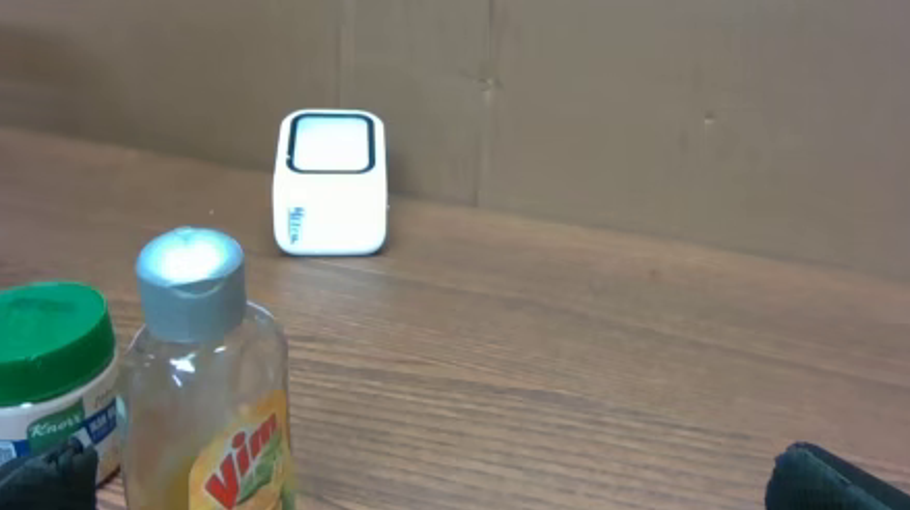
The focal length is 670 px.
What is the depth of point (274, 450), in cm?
23.4
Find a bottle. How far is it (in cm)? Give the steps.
Pixel: (210, 469)
Opposite edges: (125, 423), (287, 411)
Apparent span = √((287 − 125)² + (423 − 411)²) = 162 px
Actual span ≈ 5.1 cm
Depth = focal length × actual span ÷ apparent span = 670 × 5.1 ÷ 162 = 21.1 cm
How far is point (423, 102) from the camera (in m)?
0.64
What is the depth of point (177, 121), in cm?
73.5
